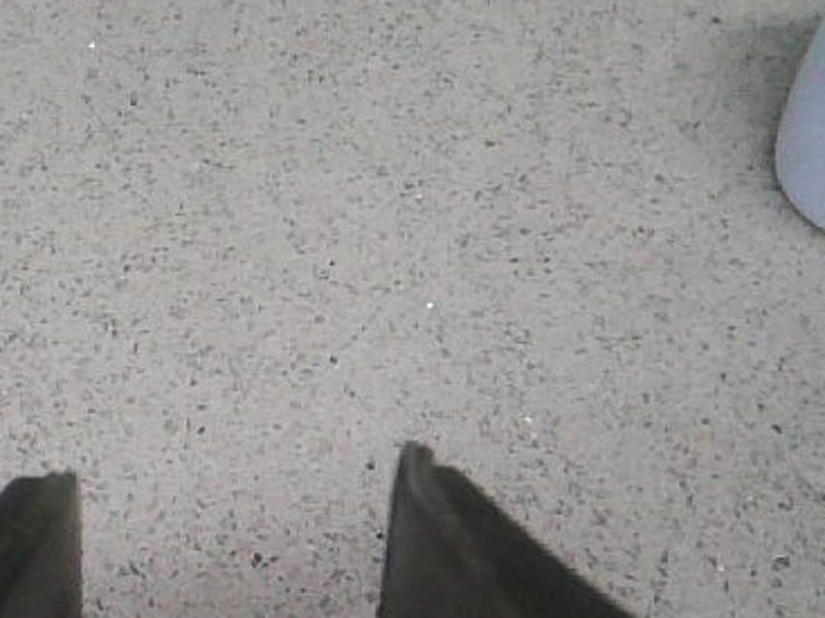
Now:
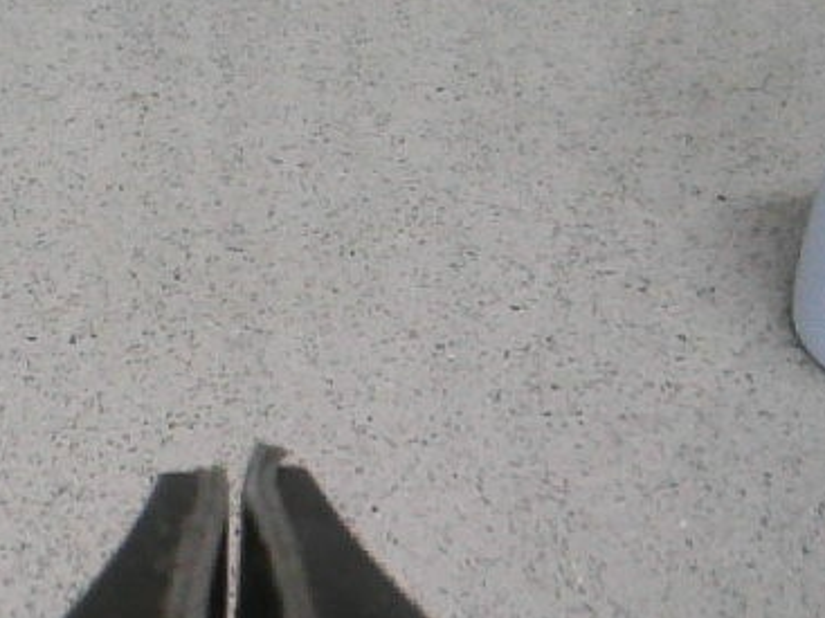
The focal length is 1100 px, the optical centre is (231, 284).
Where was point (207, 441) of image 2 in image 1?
[164, 286]
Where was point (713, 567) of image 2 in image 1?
[667, 422]
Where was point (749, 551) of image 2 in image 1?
[704, 406]
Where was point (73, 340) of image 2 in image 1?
[22, 172]
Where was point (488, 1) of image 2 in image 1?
out of view
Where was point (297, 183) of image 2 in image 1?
out of view
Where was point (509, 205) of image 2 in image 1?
[491, 25]
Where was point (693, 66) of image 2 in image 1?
out of view
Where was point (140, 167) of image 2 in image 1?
out of view
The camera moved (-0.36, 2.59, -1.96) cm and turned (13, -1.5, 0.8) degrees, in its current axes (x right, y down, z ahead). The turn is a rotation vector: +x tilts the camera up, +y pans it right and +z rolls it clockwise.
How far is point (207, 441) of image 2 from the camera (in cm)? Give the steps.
Match in image 1: (164, 286)
Lens distortion: small
Without the rotation = (164, 286) rotated by (-13, 1.5, -0.8) degrees = (193, 541)
Parallax in y = 541 - 441 = 100 px
Pixels from centre = 541 - 284 = 257 px
Depth = (focal length × move down - pixels from centre × move ahead) / parallax = (1100 × 2.59 - 257 × (-1.96)) / 100 = (2849 - (-503.72)) / 100 = 3352.72 / 100 = 33.5 cm
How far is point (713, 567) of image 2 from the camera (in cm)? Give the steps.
Match in image 1: (667, 422)
Lens distortion: small
Without the rotation = (667, 422) rotated by (-13, 1.5, -0.8) degrees = (730, 684)
Parallax in y = 684 - 567 = 117 px
Pixels from centre = 684 - 284 = 400 px
Depth = (focal length × move down - pixels from centre × move ahead) / parallax = (1100 × 2.59 - 400 × (-1.96)) / 117 = (2849 - (-784)) / 117 = 3633 / 117 = 31.1 cm
